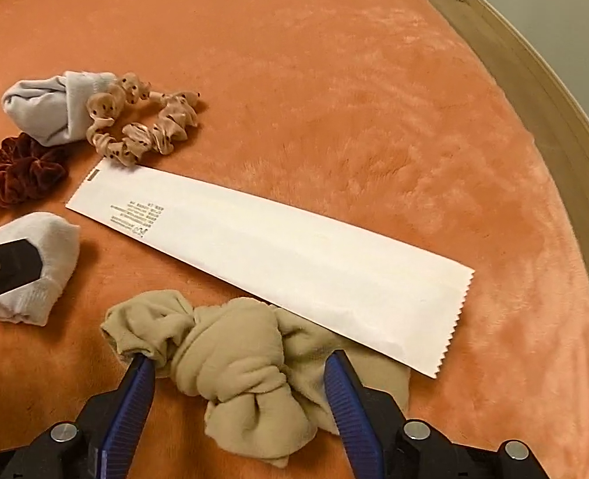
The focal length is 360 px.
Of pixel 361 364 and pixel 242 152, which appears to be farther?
pixel 242 152

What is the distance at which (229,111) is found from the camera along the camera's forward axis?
22.1 centimetres

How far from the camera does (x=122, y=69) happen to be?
10.69 inches

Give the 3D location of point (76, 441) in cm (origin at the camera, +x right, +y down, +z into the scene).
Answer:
(-4.8, 4.6, 6.2)

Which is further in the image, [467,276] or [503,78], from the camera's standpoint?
[503,78]

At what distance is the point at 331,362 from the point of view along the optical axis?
0.112 metres

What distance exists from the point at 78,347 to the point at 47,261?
45 millimetres

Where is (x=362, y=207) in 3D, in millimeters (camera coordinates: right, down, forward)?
(33, -16, 175)

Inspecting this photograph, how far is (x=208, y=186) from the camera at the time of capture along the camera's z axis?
0.567 ft

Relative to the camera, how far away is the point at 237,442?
0.102 metres

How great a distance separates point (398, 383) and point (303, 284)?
0.161 ft

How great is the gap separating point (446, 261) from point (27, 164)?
0.241 m

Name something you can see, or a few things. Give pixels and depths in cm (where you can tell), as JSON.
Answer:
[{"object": "long white paper wrapper", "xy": [266, 252], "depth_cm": 14.2}, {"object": "knotted beige sock", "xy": [232, 345], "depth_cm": 11.4}, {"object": "white sock", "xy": [46, 258]}]

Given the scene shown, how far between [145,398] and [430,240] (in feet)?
0.453

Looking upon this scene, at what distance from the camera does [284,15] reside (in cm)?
29.0

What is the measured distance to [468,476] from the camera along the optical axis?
65 mm

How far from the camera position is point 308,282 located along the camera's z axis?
0.430ft

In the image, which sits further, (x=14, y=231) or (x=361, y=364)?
(x=14, y=231)
